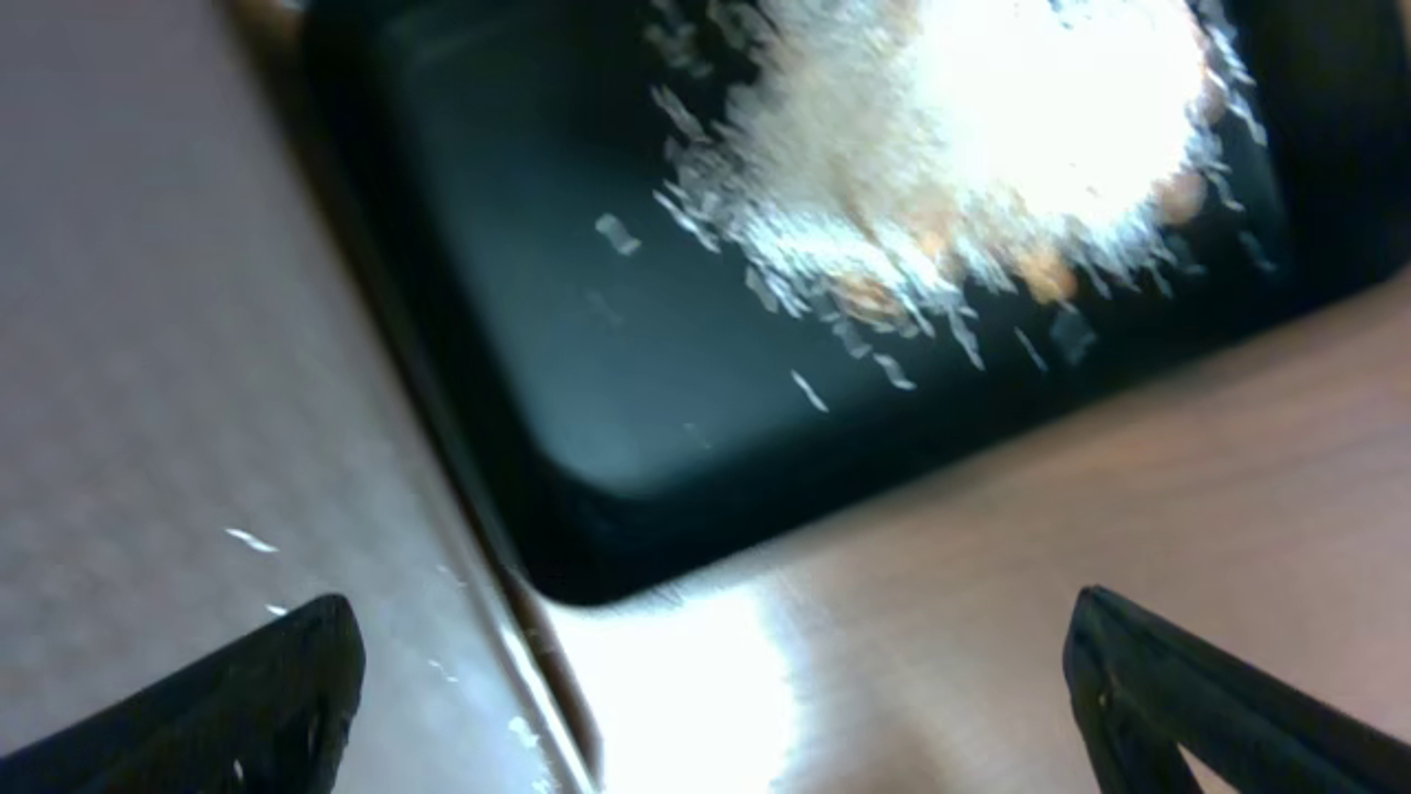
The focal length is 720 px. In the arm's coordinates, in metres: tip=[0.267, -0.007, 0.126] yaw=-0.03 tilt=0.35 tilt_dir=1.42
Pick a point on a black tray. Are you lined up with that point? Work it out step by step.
Black tray: at (644, 451)
Going straight down, the gripper lands at: (682, 468)
Gap right in the image ≈ -0.012 m
Gap up in the image ≈ 0.006 m
Image right, in the arm's axes = (cos(yaw), sin(yaw)) = (cos(-0.03), sin(-0.03)) = (1.000, -0.030)
Image up, in the arm's axes = (-sin(yaw), cos(yaw)) = (0.030, 1.000)
Move = gap right · image right + gap up · image up = -0.012 · (1.000, -0.030) + 0.006 · (0.030, 1.000) = (-0.012, 0.006) m
New position = tip + move = (0.267, -0.007) + (-0.012, 0.006) = (0.255, -0.001) m
Distance to move = √((-0.012)² + 0.006²) = 0.013 m
Lined up (within 0.02 m)? 0.013 < 0.02, so yes
